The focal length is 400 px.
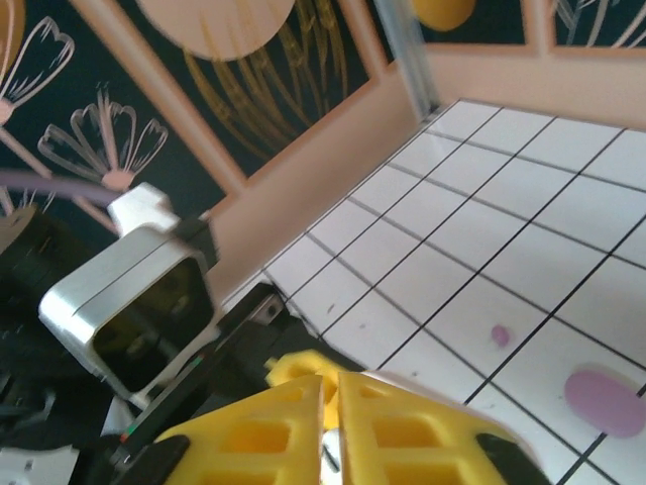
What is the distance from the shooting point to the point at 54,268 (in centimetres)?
17.8

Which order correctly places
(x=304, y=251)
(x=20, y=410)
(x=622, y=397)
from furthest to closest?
1. (x=304, y=251)
2. (x=622, y=397)
3. (x=20, y=410)

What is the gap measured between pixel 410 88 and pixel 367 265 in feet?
1.39

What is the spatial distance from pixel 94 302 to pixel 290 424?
0.07 meters

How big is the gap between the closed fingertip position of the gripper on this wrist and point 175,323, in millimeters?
65

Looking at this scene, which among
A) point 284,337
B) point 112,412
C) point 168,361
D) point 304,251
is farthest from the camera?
point 304,251

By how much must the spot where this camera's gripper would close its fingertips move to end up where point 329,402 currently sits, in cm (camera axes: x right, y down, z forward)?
(0.0, 2.3, 5.2)

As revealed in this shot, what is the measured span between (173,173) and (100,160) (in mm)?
105

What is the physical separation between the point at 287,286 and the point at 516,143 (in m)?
0.43

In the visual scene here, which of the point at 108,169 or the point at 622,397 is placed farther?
the point at 108,169

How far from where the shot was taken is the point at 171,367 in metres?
0.17

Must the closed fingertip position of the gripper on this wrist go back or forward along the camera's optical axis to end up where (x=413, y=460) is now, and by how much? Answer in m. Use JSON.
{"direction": "back", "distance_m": 0.036}

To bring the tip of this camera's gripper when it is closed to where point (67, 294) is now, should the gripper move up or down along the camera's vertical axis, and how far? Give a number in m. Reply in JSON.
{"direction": "up", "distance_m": 0.021}

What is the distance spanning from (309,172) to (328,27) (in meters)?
0.25

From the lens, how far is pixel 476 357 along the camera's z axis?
0.43 metres

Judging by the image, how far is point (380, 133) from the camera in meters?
0.82

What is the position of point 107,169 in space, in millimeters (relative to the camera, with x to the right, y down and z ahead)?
(-320, -115, 589)

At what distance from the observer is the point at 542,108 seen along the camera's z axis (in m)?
0.64

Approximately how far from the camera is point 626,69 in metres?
0.50

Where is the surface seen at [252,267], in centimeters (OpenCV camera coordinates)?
(-12.6, 3.7, 72.3)

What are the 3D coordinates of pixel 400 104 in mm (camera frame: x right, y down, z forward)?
(159, -291, 816)

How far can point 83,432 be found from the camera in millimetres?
227

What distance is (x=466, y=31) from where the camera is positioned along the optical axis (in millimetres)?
652

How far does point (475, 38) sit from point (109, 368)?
0.72 meters

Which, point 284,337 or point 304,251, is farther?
point 304,251

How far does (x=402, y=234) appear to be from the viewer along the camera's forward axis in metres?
0.61

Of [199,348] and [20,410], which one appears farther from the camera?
[20,410]
